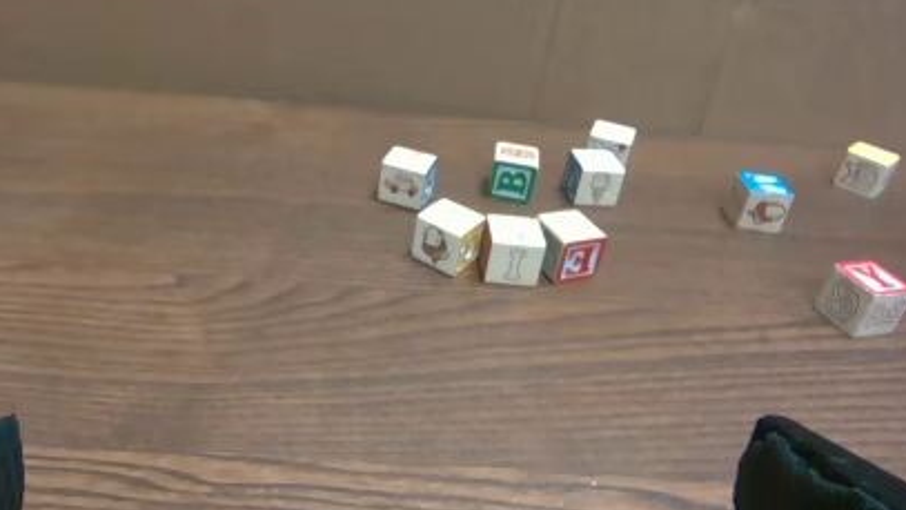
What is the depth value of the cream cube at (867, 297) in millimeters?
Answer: 388 millimetres
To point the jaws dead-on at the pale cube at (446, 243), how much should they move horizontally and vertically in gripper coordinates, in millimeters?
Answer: right 52 millimetres, then down 128 millimetres
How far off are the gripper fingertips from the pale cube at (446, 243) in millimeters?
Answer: 315 millimetres
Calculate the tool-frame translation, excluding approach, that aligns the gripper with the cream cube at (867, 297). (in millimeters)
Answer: right 278 millimetres, then down 145 millimetres
